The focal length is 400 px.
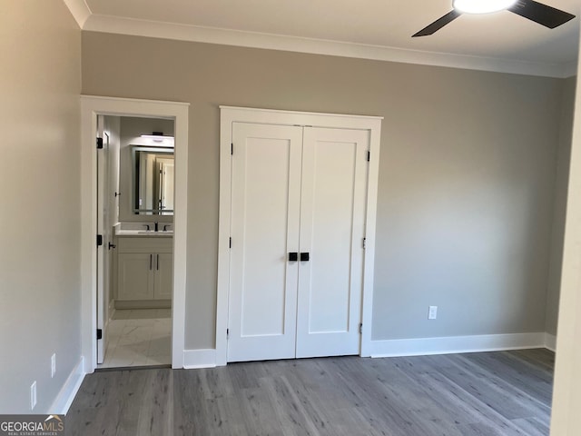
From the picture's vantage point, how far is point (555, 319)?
13.2 ft

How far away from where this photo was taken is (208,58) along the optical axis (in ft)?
10.6

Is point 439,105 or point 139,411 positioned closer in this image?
point 139,411

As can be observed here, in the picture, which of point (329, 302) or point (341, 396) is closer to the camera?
point (341, 396)

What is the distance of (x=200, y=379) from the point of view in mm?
3164

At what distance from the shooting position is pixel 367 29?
313cm

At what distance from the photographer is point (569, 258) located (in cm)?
60

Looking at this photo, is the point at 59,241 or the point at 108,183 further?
the point at 108,183

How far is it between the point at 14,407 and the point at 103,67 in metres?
2.39

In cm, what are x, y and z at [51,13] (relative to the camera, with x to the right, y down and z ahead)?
(-136, -117, 229)

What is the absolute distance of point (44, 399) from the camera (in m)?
2.27

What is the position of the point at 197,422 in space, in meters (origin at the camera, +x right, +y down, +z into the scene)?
(-0.60, 1.32, 2.58)

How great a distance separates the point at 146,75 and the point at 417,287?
2998mm

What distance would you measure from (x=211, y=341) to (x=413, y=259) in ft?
6.49

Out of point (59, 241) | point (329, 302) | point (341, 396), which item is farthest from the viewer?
point (329, 302)

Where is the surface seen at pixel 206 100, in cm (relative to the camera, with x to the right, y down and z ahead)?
(-68, -96, 326)

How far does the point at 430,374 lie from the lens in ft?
11.2

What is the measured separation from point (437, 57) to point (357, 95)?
0.83 meters

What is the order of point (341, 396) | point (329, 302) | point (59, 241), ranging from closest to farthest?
1. point (59, 241)
2. point (341, 396)
3. point (329, 302)

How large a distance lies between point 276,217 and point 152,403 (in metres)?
1.69

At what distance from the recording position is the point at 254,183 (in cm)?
341

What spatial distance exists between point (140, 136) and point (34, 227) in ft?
11.1

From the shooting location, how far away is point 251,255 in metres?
3.45
